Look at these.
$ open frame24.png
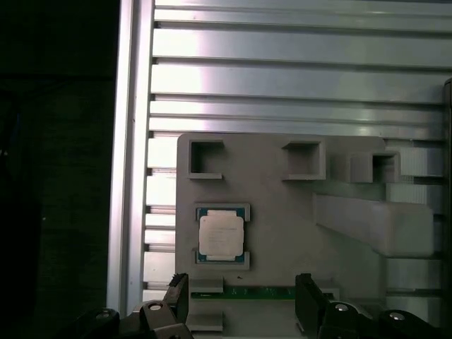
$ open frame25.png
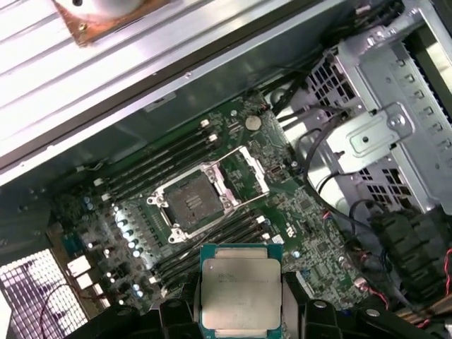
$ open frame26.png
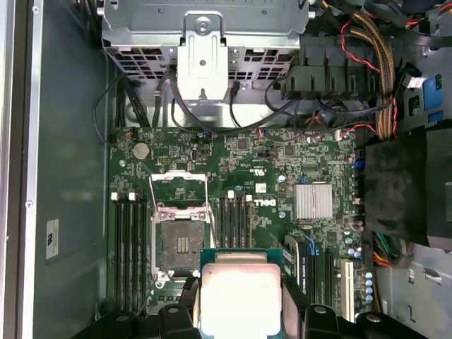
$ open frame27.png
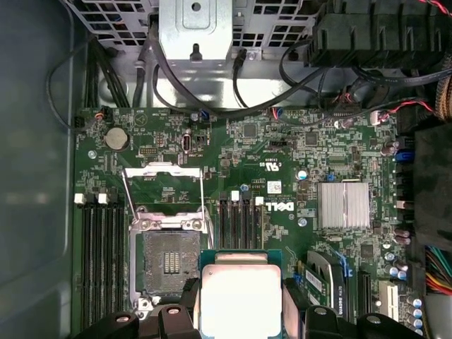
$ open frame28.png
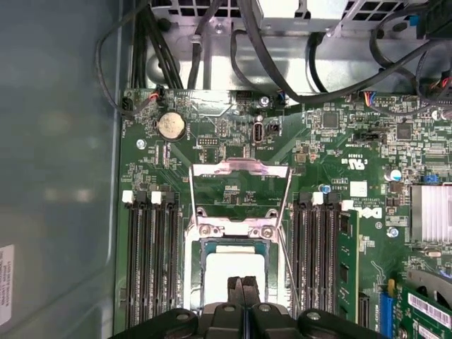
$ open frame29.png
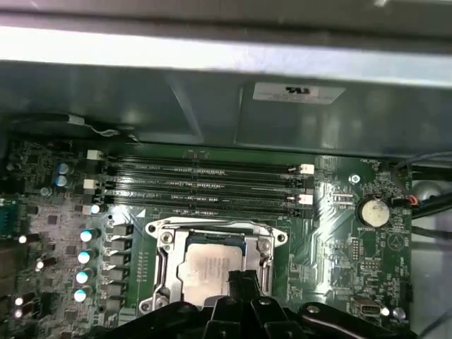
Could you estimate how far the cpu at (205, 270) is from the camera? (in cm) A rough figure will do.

20 cm

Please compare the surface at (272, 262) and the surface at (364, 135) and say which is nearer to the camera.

The surface at (364, 135)

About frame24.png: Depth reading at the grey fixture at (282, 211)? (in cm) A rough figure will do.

29 cm

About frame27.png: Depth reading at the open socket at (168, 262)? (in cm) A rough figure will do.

25 cm

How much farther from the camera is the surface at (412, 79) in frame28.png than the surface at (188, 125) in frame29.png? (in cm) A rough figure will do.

6 cm

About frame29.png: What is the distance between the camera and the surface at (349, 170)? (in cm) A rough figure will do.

21 cm

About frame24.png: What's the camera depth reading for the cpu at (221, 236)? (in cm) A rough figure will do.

27 cm

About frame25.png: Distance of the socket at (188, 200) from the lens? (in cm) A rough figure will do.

35 cm

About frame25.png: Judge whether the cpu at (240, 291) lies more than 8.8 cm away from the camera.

Yes

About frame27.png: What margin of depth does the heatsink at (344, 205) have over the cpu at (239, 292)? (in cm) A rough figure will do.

11 cm

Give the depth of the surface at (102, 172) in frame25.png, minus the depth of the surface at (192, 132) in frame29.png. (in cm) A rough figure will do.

17 cm

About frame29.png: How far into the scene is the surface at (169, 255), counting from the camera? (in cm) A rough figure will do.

20 cm

